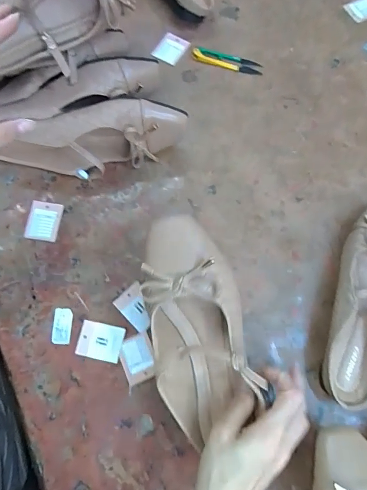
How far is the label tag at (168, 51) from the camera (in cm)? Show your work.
Edges: (180, 37), (161, 61)
Physical size across the view: about 4.5 cm
Size in pixels = sqrt((180 - 161)^2 + (61 - 37)^2) = 31 px
Focal length: about 360 px
Depth = focal length * physical size / size in pixels = 360 * 4.5 / 31 = 52.3 cm
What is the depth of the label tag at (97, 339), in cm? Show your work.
Edges: (79, 336), (121, 346)
Physical size across the view: about 5.1 cm
Size in pixels = sqrt((121 - 79)^2 + (346 - 336)^2) = 43 px
Depth = focal length * physical size / size in pixels = 360 * 5.1 / 43 = 42.7 cm
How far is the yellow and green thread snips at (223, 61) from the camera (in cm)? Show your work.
Edges: (192, 53), (261, 72)
Physical size across the view: about 10.5 cm
Size in pixels = sqrt((261 - 192)^2 + (72 - 53)^2) = 72 px
Depth = focal length * physical size / size in pixels = 360 * 10.5 / 72 = 52.5 cm
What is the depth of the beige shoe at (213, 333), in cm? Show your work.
Edges: (156, 220), (220, 414)
Physical size across the view: about 19.1 cm
Size in pixels = sqrt((220 - 156)^2 + (414 - 220)^2) = 204 px
Depth = focal length * physical size / size in pixels = 360 * 19.1 / 204 = 33.7 cm
